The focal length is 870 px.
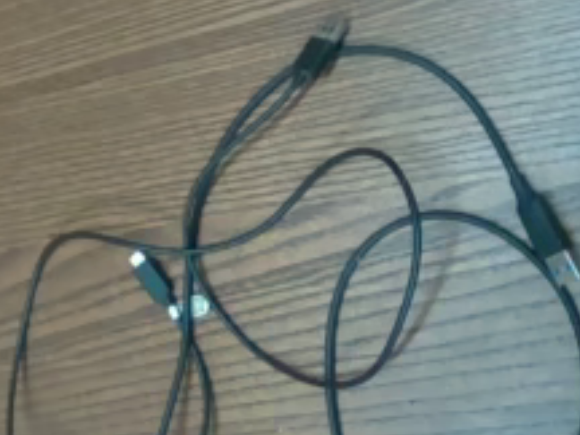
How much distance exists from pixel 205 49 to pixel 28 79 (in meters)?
0.11

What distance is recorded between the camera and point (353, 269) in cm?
41.3

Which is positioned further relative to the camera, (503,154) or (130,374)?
(130,374)

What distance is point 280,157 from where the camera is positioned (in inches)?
16.80

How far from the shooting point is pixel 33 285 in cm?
48.8

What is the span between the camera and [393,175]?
1.329 feet

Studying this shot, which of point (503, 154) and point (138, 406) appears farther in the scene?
point (138, 406)

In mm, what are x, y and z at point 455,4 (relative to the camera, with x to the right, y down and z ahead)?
(74, -96, 390)

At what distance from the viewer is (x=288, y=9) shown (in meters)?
0.42

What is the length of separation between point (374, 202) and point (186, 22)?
5.35 inches

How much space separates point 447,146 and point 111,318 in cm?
20.2

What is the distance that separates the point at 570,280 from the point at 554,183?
0.04m

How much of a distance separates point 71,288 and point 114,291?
0.093ft

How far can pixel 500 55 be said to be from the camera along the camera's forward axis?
1.258ft

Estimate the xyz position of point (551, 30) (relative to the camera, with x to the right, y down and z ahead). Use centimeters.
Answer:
(11.2, -8.1, 37.5)

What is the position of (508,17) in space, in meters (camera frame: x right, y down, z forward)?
(0.096, -0.088, 0.382)

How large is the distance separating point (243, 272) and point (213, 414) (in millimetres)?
75

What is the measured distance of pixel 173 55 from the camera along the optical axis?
0.45 m

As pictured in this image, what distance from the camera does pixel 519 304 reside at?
15.17 inches

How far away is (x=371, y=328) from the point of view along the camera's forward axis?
1.353 ft

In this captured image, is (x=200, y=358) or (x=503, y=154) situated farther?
(x=200, y=358)
